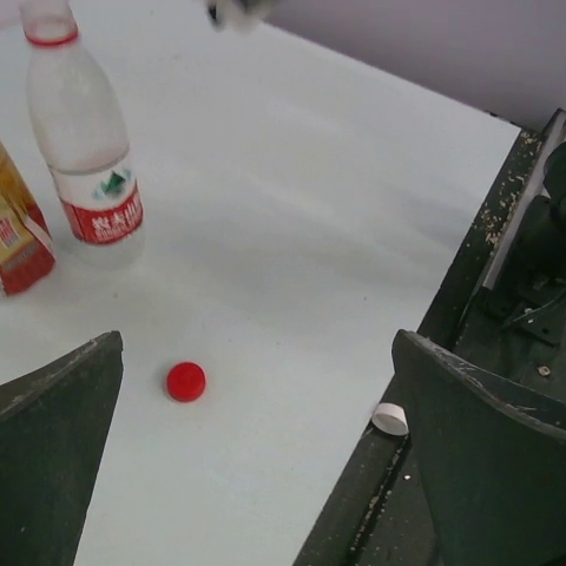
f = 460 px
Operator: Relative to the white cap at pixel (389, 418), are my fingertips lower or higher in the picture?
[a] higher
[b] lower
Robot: [a]
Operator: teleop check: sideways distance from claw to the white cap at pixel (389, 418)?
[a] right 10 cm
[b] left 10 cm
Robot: [a]
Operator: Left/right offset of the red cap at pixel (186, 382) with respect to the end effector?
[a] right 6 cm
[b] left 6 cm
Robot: [b]
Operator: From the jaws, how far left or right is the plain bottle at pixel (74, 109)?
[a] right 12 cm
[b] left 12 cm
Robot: [b]
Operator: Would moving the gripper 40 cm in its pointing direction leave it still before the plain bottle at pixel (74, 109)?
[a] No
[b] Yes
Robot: [a]
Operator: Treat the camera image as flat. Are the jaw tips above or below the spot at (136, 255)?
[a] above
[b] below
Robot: [b]
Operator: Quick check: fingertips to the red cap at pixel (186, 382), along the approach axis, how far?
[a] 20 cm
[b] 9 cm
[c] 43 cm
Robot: [b]
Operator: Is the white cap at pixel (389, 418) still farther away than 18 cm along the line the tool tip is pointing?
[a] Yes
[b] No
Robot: [b]
